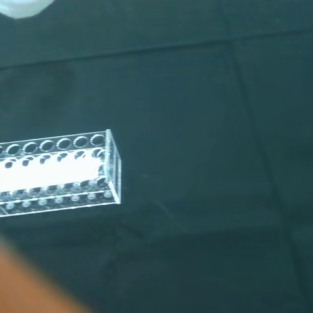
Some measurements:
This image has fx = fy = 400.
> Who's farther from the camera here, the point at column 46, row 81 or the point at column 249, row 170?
point at column 46, row 81
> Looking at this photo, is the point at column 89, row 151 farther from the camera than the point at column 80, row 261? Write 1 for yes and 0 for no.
1
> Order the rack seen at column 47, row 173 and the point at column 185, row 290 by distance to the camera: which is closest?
point at column 185, row 290
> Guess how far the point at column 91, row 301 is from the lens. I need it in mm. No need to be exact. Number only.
501
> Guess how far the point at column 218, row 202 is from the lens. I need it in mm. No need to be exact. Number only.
564
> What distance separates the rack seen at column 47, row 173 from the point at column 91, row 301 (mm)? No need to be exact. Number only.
216
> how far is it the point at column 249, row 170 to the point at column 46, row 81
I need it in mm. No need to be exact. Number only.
428
